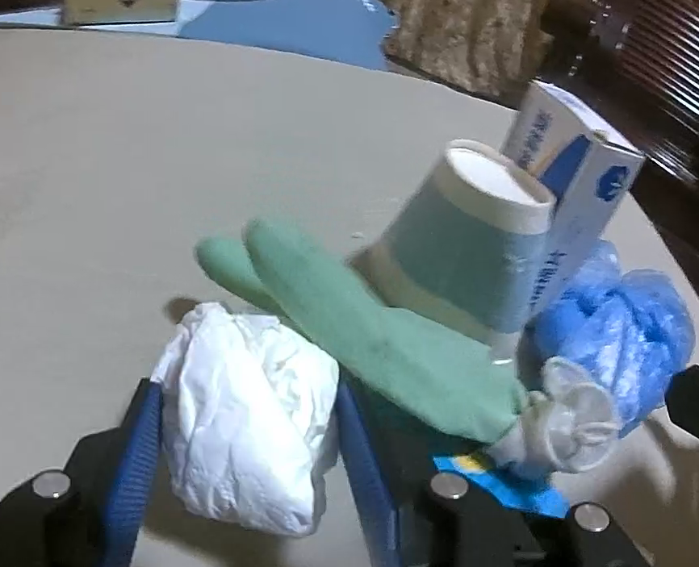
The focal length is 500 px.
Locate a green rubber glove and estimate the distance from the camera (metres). [361, 325], 0.122 meters
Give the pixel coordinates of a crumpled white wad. [252, 414]
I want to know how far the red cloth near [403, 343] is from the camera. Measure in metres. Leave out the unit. not found
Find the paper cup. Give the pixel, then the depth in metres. [466, 244], 0.189 meters
